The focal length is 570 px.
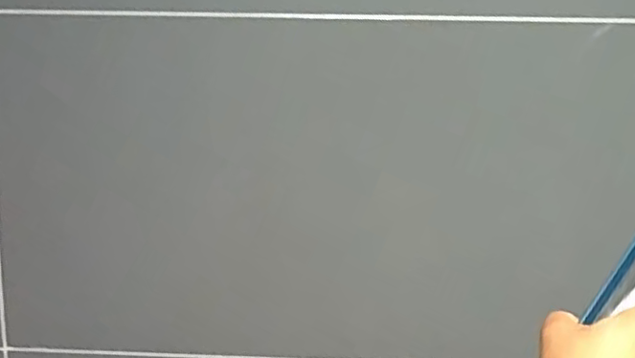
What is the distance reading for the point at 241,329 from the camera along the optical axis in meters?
0.784

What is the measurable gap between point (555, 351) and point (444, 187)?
310 mm

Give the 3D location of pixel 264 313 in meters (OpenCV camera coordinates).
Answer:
(-0.072, 0.182, 0.766)

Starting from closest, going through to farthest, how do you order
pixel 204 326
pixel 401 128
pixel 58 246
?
1. pixel 401 128
2. pixel 58 246
3. pixel 204 326

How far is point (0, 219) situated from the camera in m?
0.661

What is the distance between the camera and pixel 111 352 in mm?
753

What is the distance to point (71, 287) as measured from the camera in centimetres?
71.7

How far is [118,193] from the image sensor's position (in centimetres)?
70.8

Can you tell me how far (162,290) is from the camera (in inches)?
29.95

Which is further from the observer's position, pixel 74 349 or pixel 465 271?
pixel 74 349

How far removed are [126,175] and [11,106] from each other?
0.152 m

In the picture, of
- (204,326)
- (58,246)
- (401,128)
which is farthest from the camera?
(204,326)

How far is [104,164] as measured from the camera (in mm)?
671

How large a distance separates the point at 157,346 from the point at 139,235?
6.24 inches

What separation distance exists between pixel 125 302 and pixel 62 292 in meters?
0.083

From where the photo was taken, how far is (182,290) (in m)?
0.765

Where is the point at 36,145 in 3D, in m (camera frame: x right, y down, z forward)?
(-0.333, -0.040, 0.660)

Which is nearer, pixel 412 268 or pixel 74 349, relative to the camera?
pixel 412 268

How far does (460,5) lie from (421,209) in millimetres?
221

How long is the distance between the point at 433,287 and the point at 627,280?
0.278 meters

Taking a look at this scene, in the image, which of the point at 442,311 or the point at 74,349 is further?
the point at 74,349

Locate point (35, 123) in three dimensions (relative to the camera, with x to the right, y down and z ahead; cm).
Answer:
(-33.1, -6.6, 65.3)

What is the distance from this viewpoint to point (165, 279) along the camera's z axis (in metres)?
0.760
